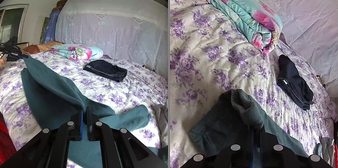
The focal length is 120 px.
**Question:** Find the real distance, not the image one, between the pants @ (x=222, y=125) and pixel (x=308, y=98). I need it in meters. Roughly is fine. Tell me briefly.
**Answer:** Somewhere around 0.52 metres.

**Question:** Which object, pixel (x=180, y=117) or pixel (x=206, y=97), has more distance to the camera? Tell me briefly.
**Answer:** Pixel (x=206, y=97), I'd say.

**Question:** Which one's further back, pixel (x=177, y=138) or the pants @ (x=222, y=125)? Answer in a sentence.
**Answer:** The more distant is the pants @ (x=222, y=125).

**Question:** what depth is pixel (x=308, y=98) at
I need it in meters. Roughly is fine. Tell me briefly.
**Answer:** About 0.57 metres.

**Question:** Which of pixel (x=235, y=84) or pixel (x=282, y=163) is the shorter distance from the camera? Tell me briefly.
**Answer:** Should be pixel (x=282, y=163).

